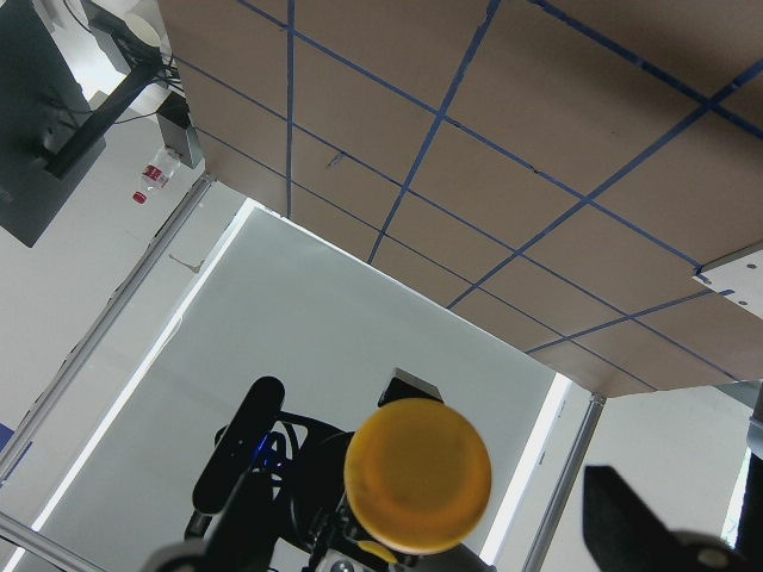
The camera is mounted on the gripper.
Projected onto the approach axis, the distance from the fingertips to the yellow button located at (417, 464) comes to 2.4 centimetres.
